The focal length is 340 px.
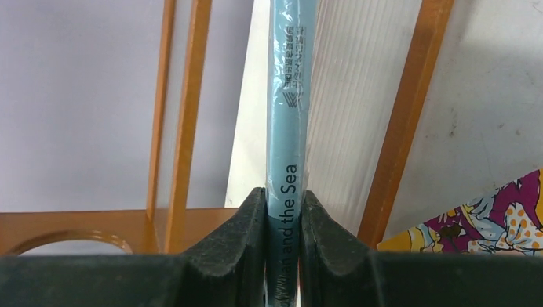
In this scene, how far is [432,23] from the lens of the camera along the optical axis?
0.711 ft

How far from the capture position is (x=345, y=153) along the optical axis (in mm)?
313

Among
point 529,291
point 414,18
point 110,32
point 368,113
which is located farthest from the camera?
point 110,32

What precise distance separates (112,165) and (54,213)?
0.905 feet

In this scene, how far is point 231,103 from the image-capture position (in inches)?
25.27

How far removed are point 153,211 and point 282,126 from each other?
0.276 m

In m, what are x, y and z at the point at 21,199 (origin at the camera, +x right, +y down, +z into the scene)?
(-0.400, 0.074, 0.561)

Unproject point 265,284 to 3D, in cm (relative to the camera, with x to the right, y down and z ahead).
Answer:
(-0.2, 4.5, 11.7)

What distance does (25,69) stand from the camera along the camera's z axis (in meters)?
0.514

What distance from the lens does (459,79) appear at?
0.213 metres

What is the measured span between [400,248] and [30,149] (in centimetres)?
56.8

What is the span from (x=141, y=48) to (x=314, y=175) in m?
0.383

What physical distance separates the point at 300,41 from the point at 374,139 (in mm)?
204

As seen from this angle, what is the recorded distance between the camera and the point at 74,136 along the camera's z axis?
564 mm

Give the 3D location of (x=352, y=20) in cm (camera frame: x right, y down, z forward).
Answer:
(7.5, -12.3, 31.1)

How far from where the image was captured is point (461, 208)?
190 mm

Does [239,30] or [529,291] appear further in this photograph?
[239,30]

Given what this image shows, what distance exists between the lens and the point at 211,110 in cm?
63.3

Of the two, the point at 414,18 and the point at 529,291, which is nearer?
the point at 529,291

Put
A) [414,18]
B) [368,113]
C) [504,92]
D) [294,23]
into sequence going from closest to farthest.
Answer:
[294,23] → [504,92] → [414,18] → [368,113]

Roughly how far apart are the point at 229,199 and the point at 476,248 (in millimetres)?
491

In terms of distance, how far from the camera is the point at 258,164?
513 millimetres
